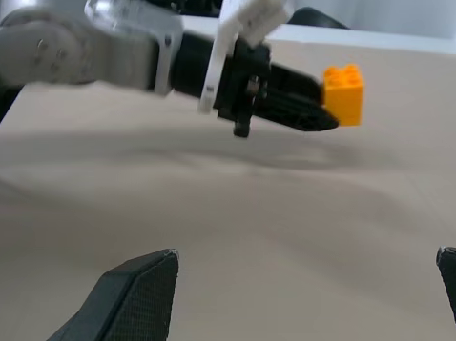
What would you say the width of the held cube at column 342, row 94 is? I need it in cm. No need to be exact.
4 centimetres
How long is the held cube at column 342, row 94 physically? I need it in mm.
54 millimetres
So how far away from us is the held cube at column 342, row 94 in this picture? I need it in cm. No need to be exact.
33 centimetres
